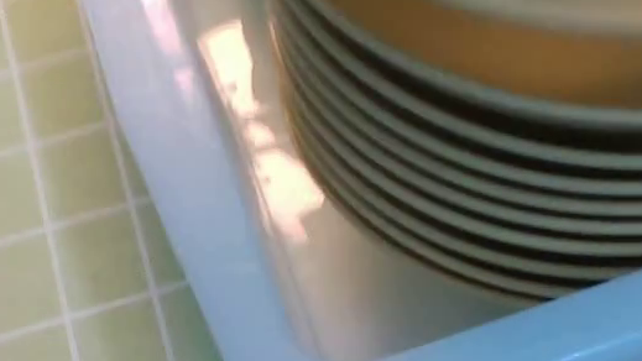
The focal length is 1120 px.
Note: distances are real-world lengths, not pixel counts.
Distance (the spot at pixel (398, 268), the spot at pixel (371, 8)): 19.5 centimeters
the spot at pixel (17, 327) z distance from camera: 48.1 centimeters
further back: the spot at pixel (371, 8) or the spot at pixel (92, 134): The spot at pixel (92, 134)
